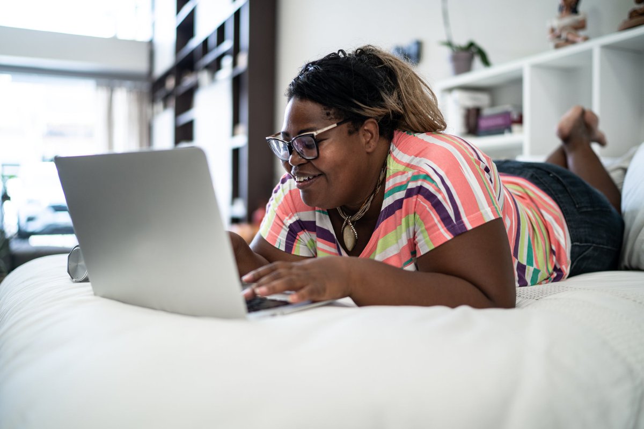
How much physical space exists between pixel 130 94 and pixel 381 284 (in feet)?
27.2

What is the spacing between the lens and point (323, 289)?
28.1 inches

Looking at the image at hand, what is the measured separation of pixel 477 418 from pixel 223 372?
0.89 ft

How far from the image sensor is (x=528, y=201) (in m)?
1.43

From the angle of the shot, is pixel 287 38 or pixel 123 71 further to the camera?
pixel 123 71

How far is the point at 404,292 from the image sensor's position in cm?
78

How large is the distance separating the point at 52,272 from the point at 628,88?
2.04m

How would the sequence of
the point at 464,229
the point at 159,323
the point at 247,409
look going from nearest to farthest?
the point at 247,409 → the point at 159,323 → the point at 464,229

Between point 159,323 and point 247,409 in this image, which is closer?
point 247,409

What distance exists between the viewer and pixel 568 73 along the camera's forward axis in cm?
232

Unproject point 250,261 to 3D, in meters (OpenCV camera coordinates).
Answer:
(-0.16, 0.11, 1.19)

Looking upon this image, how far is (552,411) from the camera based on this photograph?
0.58 metres

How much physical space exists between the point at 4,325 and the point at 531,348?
2.57ft

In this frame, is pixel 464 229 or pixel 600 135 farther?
pixel 600 135

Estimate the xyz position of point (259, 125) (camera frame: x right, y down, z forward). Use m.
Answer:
(-0.52, -0.74, 4.39)

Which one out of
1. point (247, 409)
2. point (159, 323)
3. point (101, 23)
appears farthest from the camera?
point (101, 23)

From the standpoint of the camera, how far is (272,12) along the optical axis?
444 cm

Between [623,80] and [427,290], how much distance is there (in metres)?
1.67

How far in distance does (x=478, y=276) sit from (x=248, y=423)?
1.54ft

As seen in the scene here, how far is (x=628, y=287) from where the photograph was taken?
1.03 metres

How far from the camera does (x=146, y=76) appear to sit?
27.0 ft

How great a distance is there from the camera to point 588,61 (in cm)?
216

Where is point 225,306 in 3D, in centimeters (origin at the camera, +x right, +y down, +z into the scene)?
(-12, 11, 66)
